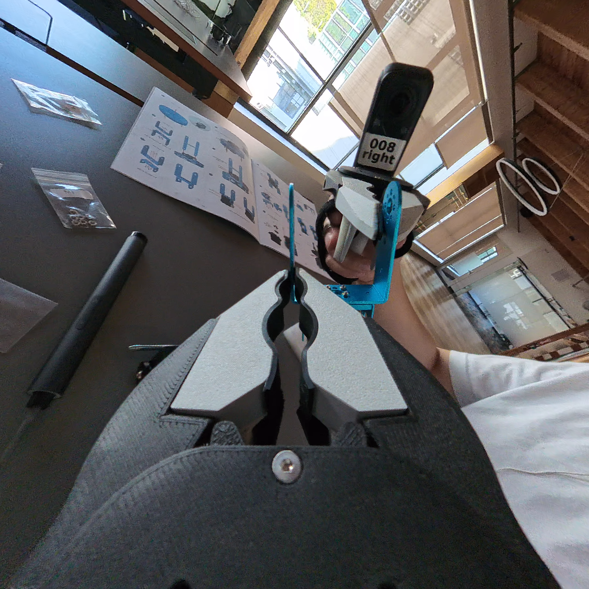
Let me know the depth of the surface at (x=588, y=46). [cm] 254.4 centimeters
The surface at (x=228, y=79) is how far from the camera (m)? 1.068 meters
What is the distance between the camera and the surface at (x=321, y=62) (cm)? 311.8 centimeters
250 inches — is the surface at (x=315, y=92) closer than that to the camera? Yep
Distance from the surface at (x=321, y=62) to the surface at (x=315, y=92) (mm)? 328 millimeters
